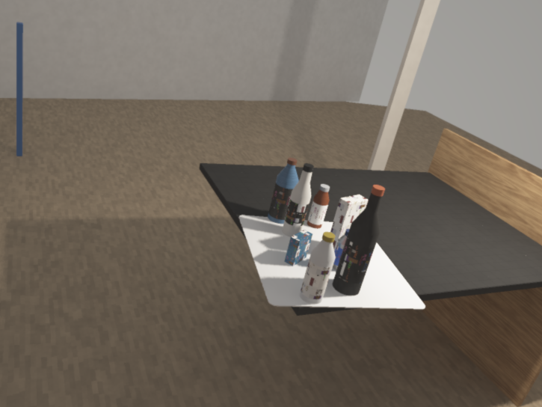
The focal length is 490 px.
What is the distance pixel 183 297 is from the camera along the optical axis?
85.99 inches

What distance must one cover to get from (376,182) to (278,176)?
73.2 cm

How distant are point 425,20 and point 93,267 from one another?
2.069 meters

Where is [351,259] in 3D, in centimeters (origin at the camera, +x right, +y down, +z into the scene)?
(20.6, 14.2, 126.2)

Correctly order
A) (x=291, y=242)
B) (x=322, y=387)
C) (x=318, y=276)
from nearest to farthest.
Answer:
(x=318, y=276)
(x=291, y=242)
(x=322, y=387)

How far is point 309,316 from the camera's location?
2248mm

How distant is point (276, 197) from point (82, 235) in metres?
1.312

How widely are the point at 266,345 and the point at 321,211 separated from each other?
0.723 meters

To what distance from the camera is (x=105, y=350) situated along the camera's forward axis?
5.962 feet

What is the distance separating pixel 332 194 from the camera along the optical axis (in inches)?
75.16

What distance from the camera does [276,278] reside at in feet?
4.281

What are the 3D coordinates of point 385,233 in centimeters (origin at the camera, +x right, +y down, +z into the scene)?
(39.4, 10.4, 169.7)

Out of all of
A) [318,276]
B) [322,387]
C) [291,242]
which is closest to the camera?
[318,276]

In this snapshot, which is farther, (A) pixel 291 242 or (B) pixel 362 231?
(A) pixel 291 242

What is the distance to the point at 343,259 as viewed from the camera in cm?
128.2

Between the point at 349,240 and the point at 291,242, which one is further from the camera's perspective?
the point at 291,242

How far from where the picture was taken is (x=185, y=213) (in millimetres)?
2873

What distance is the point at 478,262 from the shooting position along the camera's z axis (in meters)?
1.648

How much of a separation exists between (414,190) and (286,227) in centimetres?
86.8

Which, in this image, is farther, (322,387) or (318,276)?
(322,387)

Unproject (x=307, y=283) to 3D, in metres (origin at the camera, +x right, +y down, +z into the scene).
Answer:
(0.091, 0.199, 1.222)

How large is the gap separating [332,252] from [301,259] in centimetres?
22.9

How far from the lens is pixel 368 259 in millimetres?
1269
